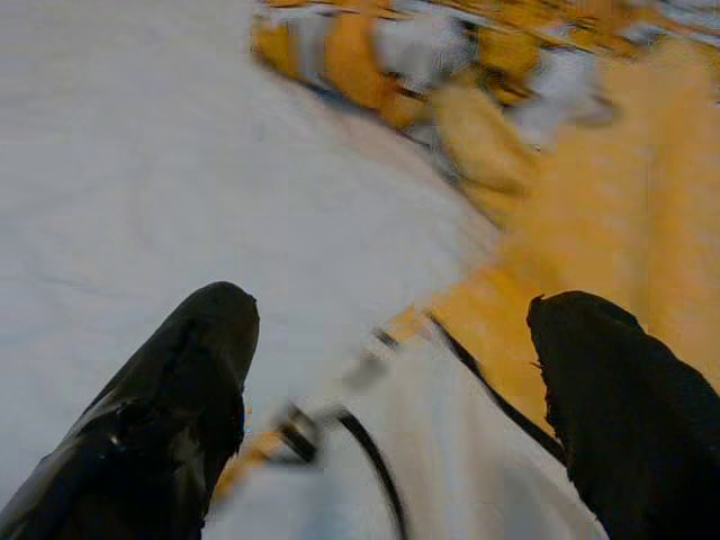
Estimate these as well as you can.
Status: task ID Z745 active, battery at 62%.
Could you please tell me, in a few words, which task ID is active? Task ID Z745
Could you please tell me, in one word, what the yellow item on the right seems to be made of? Fabric
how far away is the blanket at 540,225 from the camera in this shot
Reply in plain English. Approximately 257 mm.
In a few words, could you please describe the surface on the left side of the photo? A plain, whitish sheet-like surface
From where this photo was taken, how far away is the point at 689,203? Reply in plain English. It's about 248 mm away.
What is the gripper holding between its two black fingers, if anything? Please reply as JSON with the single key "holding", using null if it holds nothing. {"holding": null}
